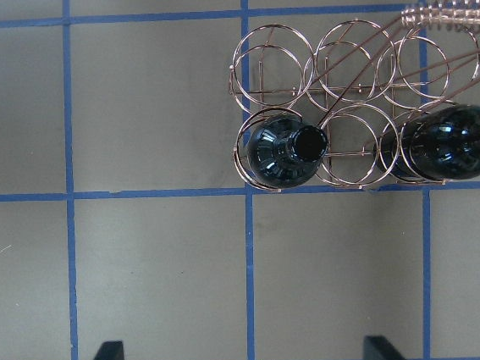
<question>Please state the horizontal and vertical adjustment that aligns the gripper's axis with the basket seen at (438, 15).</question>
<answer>Right: 0.110 m, then up: 0.155 m</answer>
